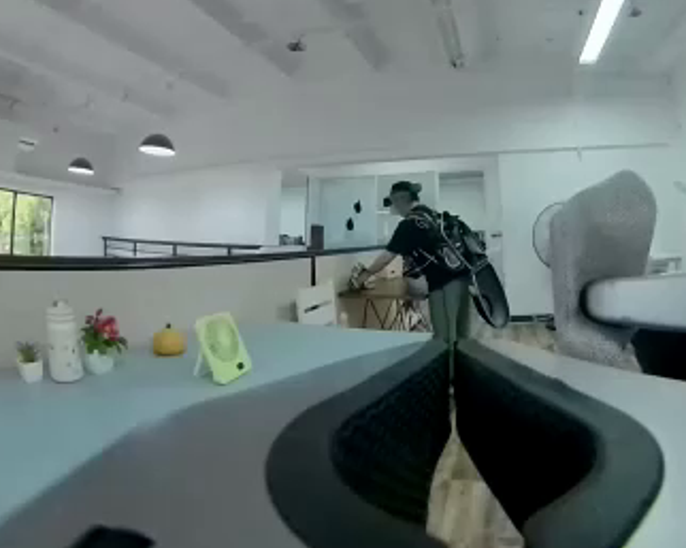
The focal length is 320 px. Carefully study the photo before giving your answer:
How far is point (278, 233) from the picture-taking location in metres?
5.370

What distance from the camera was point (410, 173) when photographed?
5.548 meters

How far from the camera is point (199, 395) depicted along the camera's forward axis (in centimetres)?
75.5

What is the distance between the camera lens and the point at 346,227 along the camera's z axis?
21.061 ft

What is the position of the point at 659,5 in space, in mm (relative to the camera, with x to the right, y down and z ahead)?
(2830, -2399, 1299)

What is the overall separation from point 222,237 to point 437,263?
14.458ft

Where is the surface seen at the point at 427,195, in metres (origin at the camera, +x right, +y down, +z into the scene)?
(1.455, -1.373, 5.443)

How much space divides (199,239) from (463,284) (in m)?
4.940

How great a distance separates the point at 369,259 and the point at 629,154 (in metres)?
3.406

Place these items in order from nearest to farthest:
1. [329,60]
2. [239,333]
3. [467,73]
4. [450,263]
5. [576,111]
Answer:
[239,333], [450,263], [576,111], [467,73], [329,60]

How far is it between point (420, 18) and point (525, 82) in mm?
1615

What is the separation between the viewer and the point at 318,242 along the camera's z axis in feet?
15.449

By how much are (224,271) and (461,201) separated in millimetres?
4610

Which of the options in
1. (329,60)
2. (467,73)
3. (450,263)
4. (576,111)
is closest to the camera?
(450,263)

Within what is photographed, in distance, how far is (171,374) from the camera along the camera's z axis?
33.83 inches

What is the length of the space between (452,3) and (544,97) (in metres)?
1.817

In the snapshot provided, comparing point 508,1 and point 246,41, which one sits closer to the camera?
point 508,1

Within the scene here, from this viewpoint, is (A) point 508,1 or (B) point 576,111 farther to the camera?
(B) point 576,111

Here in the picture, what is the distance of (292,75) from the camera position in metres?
4.461

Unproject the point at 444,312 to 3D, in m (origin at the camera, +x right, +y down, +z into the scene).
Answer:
(0.666, 0.278, 2.148)

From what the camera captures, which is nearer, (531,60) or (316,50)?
(531,60)

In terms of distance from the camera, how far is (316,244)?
4697 millimetres

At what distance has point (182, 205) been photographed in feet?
19.099
